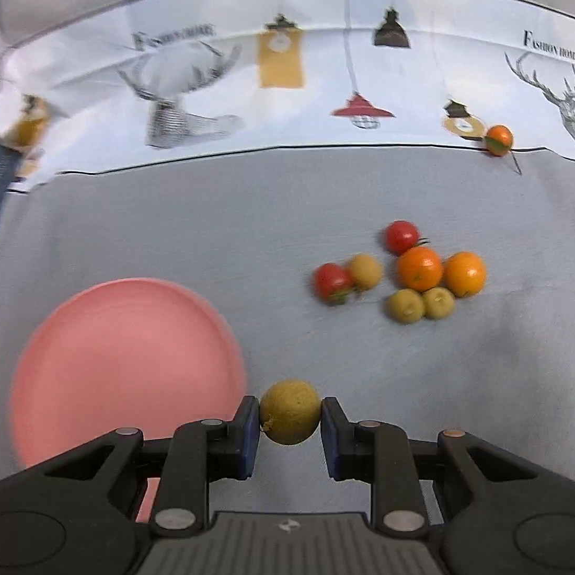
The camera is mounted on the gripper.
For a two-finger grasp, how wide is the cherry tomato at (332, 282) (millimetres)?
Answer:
32 mm
